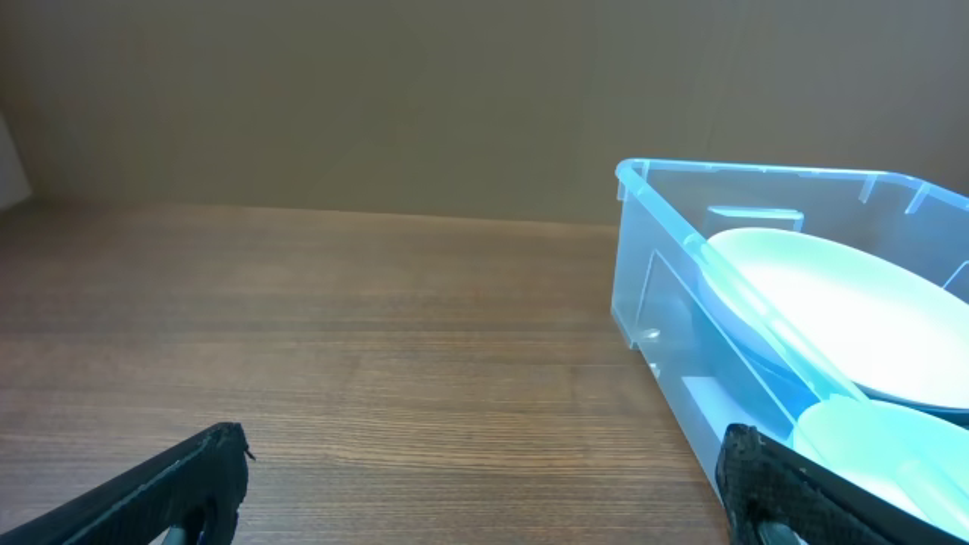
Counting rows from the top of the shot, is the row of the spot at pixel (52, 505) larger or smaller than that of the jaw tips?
The row number is larger for the spot at pixel (52, 505).
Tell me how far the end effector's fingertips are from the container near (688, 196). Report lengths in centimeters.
The Euclidean distance from the gripper fingertips to the container near (688, 196) is 38.8 cm.
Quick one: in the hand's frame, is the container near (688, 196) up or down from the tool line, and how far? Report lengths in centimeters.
The gripper's vertical error to the container near (688, 196), expressed in its own frame, is 5.4 cm down.
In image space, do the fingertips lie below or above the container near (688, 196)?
The fingertips appear below the container near (688, 196) in the photo.
